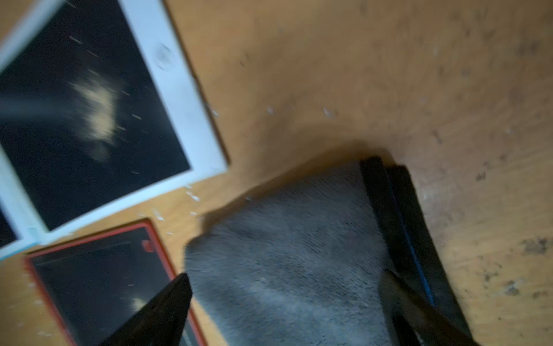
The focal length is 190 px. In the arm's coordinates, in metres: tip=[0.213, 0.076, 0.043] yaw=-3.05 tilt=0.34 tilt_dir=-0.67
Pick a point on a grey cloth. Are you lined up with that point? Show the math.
Grey cloth: at (285, 267)
Where the gripper would land: (290, 247)
Error right in the image ≈ -0.003 m
Error up in the image ≈ -0.013 m
Image right, in the arm's axes = (cos(yaw), sin(yaw)) = (cos(-3.05), sin(-3.05)) = (-0.996, -0.091)
Image up, in the arm's axes = (-sin(yaw), cos(yaw)) = (0.091, -0.996)
Move = error right × image right + error up × image up = -0.003 × (-0.996, -0.091) + (-0.013) × (0.091, -0.996) = (0.002, 0.013) m
Target = tip + move = (0.213, 0.076) + (0.002, 0.013) = (0.215, 0.089) m
Distance to move = √(0.002² + 0.013²) = 0.013 m
Lined up (within 0.02 m)? 0.013 < 0.02, so yes
